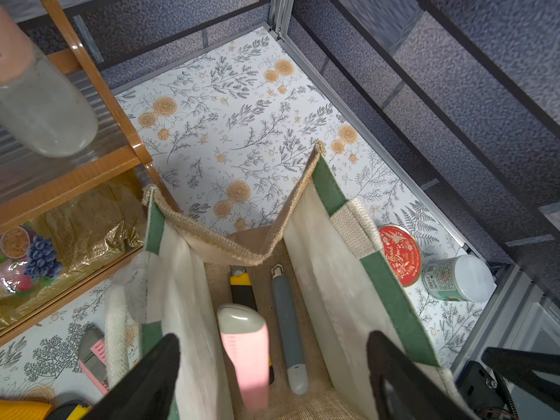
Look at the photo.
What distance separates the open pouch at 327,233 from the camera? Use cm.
Roughly 21.9 centimetres from the viewpoint.
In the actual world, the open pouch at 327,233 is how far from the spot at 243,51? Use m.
Somewhere around 0.456 metres.
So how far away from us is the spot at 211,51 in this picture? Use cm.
I'd say 48.2 centimetres.
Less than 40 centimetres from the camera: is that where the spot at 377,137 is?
no
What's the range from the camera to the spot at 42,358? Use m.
I'd say 0.283 metres.
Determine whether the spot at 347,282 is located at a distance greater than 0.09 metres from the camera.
yes
